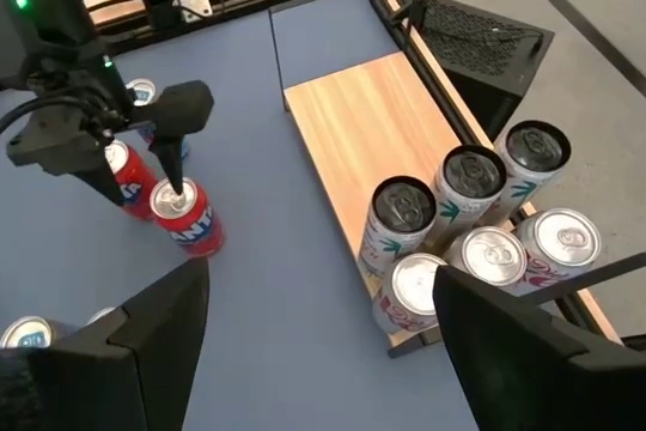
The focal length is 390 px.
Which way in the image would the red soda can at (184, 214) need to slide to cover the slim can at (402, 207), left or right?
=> right
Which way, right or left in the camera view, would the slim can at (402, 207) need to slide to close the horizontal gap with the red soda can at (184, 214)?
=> left
